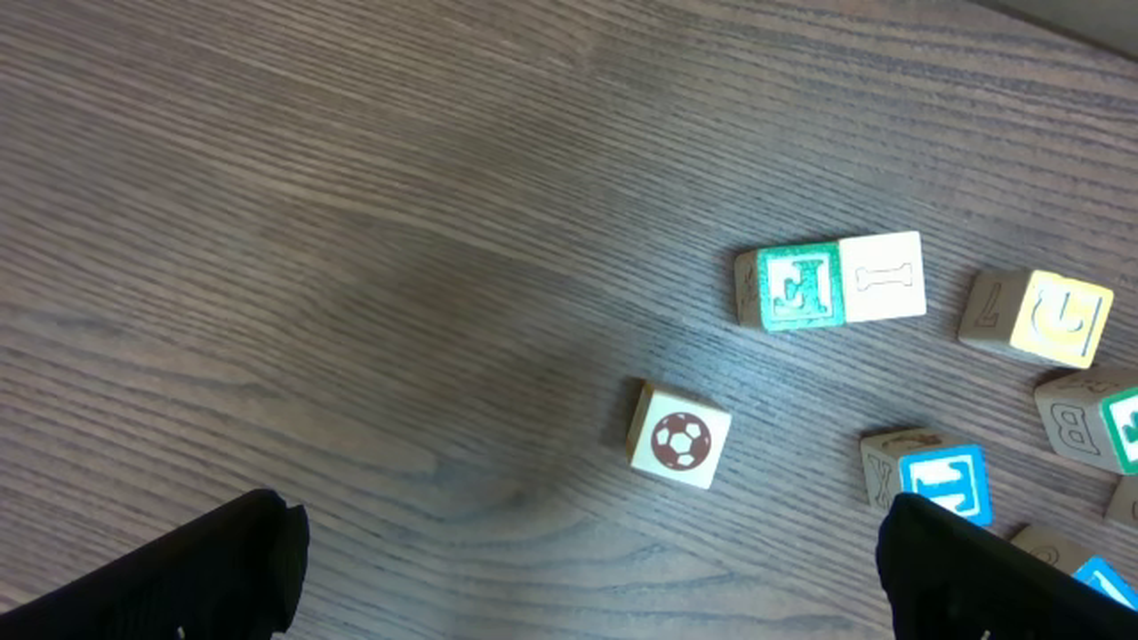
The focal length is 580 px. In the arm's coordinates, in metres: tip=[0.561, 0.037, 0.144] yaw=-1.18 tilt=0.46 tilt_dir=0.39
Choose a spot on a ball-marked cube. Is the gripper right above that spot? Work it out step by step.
Ball-marked cube: pixel (678, 434)
Spot straight below the gripper: (567, 402)
Error right in the picture ≈ 0.040 m
Error up in the picture ≈ -0.007 m
Picture right, in the arm's axes = (cos(yaw), sin(yaw)) = (cos(-1.18), sin(-1.18)) = (0.381, -0.925)
Picture up, in the arm's axes = (-sin(yaw), cos(yaw)) = (0.925, 0.381)
Move = error right × picture right + error up × picture up = 0.040 × (0.381, -0.925) + (-0.007) × (0.925, 0.381) = (0.009, -0.040) m
New position = tip + move = (0.561, 0.037) + (0.009, -0.040) = (0.570, -0.003) m
Distance to move = √(0.009² + (-0.040)²) = 0.041 m
Lined up (within 0.02 m)? 0.041 ≥ 0.02, so no
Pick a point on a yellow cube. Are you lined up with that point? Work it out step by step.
Yellow cube: pixel (1037, 312)
Spot straight below the gripper: (567, 402)
Error right in the picture ≈ 0.171 m
Error up in the picture ≈ 0.039 m
Picture right, in the arm's axes = (cos(yaw), sin(yaw)) = (cos(-1.18), sin(-1.18)) = (0.381, -0.925)
Picture up, in the arm's axes = (-sin(yaw), cos(yaw)) = (0.925, 0.381)
Move = error right × picture right + error up × picture up = 0.171 × (0.381, -0.925) + 0.039 × (0.925, 0.381) = (0.101, -0.143) m
New position = tip + move = (0.561, 0.037) + (0.101, -0.143) = (0.662, -0.106) m
Distance to move = √(0.101² + (-0.143)²) = 0.175 m
Lined up (within 0.02 m)? 0.175 ≥ 0.02, so no
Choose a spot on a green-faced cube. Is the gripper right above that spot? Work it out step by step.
Green-faced cube: pixel (1089, 402)
Spot straight below the gripper: (567, 402)
Error right in the picture ≈ 0.194 m
Error up in the picture ≈ 0.006 m
Picture right, in the arm's axes = (cos(yaw), sin(yaw)) = (cos(-1.18), sin(-1.18)) = (0.381, -0.925)
Picture up, in the arm's axes = (-sin(yaw), cos(yaw)) = (0.925, 0.381)
Move = error right × picture right + error up × picture up = 0.194 × (0.381, -0.925) + 0.006 × (0.925, 0.381) = (0.079, -0.177) m
New position = tip + move = (0.561, 0.037) + (0.079, -0.177) = (0.640, -0.140) m
Distance to move = √(0.079² + (-0.177)²) = 0.194 m
Lined up (within 0.02 m)? 0.194 ≥ 0.02, so no
